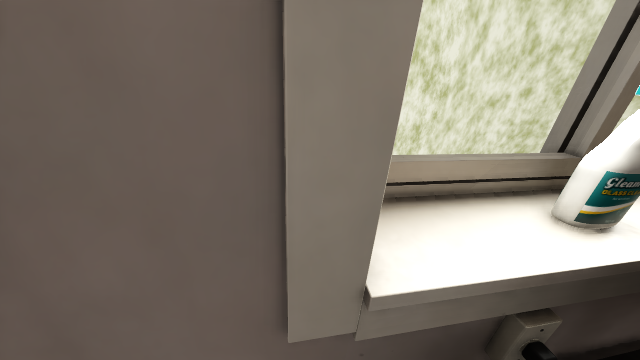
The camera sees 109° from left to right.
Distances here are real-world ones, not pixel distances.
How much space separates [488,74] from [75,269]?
1.45 m

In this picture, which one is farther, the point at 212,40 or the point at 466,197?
the point at 466,197

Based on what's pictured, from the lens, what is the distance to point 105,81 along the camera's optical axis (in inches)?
5.53

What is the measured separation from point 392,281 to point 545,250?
9.44 inches

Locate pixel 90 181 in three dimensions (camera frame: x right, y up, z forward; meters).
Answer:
(-0.165, -0.001, 0.165)

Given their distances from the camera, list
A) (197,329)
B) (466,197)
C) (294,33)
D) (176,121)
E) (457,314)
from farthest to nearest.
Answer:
(466,197) > (457,314) > (197,329) > (176,121) > (294,33)

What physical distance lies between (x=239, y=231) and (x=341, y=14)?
0.597 ft

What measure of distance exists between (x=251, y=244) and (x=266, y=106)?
12.7 cm

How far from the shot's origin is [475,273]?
0.27 m

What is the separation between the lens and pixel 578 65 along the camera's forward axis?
1.22 metres

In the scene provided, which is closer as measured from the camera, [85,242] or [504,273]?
[85,242]

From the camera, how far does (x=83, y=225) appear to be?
0.18m

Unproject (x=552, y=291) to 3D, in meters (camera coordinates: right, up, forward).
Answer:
(0.337, -0.162, 0.332)

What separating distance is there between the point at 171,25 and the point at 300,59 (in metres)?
0.08

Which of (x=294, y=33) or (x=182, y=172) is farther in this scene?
(x=182, y=172)

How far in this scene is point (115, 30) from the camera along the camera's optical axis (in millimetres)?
131

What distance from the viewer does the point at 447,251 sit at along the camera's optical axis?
30.5cm

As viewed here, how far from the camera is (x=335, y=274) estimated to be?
232 mm

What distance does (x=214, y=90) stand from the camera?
0.503ft

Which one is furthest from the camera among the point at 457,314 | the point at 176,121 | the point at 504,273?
the point at 457,314

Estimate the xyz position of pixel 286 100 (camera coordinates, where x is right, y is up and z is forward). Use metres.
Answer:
(-0.022, 0.052, 0.150)

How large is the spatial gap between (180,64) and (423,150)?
1.06 metres

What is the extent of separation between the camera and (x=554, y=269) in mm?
286
